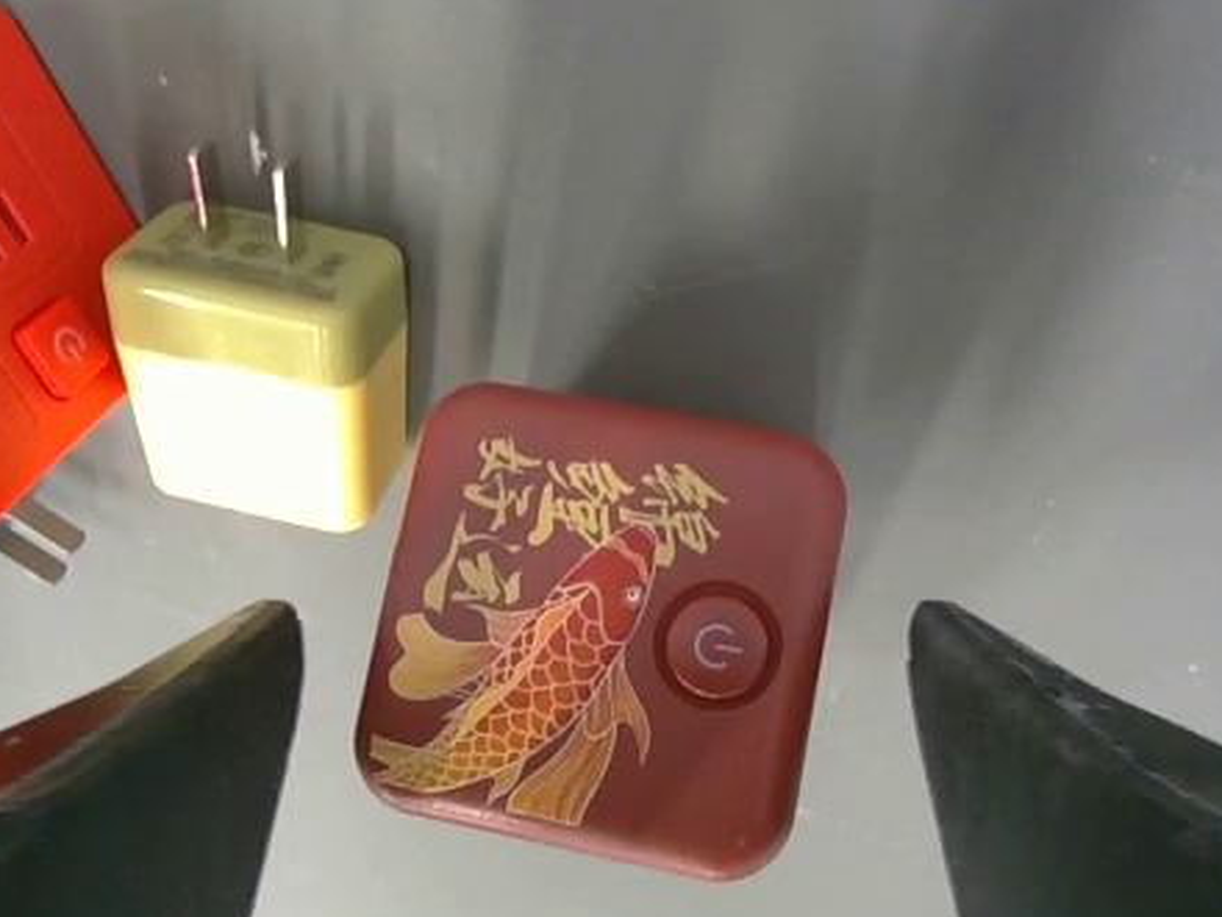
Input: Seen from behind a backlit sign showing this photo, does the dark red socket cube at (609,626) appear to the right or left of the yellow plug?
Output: Left.
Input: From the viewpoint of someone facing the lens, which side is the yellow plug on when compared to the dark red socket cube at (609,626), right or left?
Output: Right.
